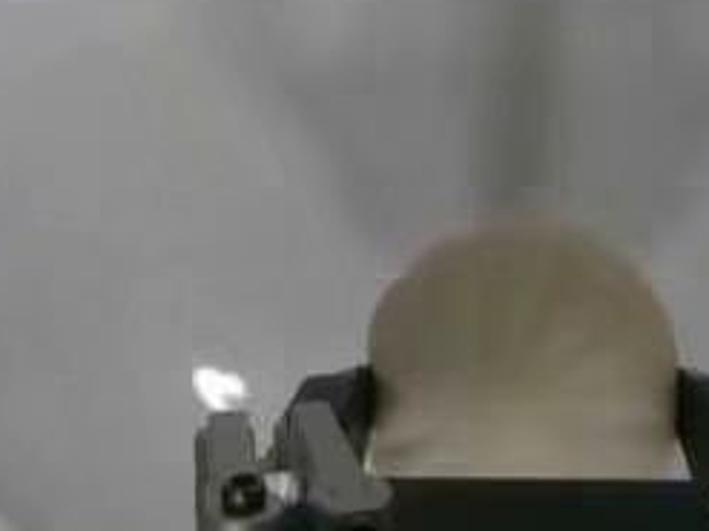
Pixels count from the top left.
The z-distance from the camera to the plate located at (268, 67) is 31.3 cm.
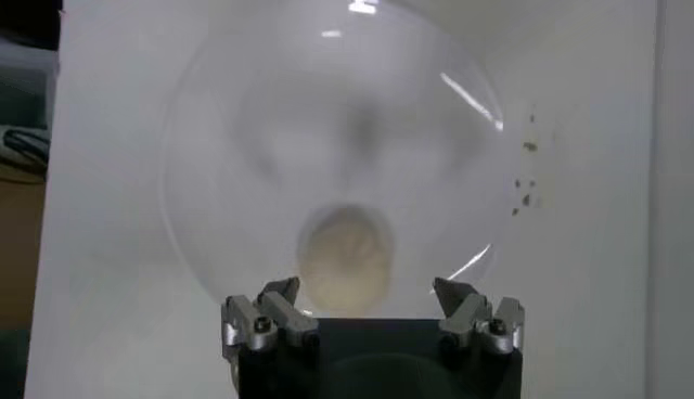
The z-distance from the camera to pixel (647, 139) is 39.1 cm.
